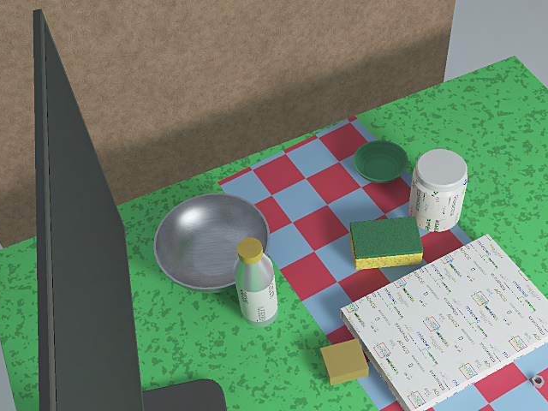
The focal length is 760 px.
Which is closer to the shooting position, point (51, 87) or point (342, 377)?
point (51, 87)

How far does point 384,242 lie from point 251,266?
0.218 m

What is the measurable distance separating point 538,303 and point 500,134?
31.2 centimetres

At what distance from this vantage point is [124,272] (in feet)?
2.835

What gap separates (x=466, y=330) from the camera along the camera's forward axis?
0.955 meters

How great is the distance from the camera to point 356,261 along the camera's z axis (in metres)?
1.030

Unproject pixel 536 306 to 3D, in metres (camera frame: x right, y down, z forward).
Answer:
(0.330, 0.127, 0.970)

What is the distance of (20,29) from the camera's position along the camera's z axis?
108.1 centimetres

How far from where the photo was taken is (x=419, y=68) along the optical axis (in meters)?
1.514

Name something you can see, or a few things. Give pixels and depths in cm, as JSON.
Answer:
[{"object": "book", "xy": [451, 324], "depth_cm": 96.2}, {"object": "jar", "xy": [437, 189], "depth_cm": 100.2}, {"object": "block", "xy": [344, 361], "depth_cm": 94.2}, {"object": "bowl", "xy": [207, 240], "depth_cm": 109.0}]

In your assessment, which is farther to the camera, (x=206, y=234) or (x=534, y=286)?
(x=206, y=234)

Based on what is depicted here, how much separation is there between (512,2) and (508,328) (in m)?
1.779

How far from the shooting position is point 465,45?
236.3cm

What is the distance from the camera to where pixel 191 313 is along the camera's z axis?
1024 millimetres

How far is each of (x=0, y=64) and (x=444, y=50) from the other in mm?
847

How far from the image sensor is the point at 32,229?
139.1 centimetres

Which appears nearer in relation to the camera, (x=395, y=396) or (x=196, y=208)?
(x=395, y=396)

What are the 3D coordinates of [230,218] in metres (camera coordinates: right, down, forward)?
(-0.063, 0.019, 1.097)
